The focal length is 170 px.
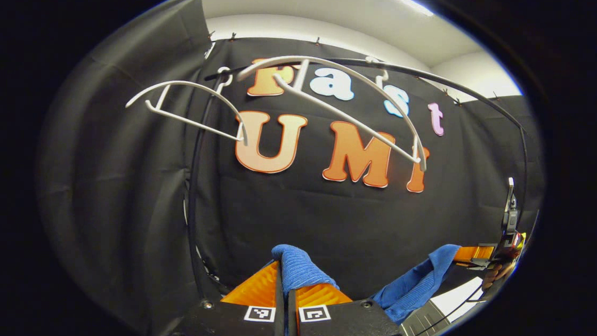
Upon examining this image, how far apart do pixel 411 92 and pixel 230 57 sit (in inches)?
47.18

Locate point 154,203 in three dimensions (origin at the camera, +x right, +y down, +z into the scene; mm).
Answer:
(-598, 156, 506)

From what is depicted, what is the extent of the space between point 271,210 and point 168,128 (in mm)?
666

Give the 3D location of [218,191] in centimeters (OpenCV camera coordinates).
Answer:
(-41.8, 13.5, 81.9)

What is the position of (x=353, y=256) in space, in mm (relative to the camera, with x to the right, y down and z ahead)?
(323, 559, 805)

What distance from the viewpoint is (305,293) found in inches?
3.21

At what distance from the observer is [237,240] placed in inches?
31.66

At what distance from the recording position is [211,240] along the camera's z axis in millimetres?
829

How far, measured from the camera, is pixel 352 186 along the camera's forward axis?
80.0 centimetres

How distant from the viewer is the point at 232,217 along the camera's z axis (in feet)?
2.613

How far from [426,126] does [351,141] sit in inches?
23.82

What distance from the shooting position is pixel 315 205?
2.602ft

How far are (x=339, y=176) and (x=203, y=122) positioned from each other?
0.639 m

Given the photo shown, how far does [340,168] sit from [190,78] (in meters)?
0.977

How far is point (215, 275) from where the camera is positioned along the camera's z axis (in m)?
0.843

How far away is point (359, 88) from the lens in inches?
32.64

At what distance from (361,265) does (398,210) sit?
0.429 m

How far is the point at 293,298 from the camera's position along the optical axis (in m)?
0.073
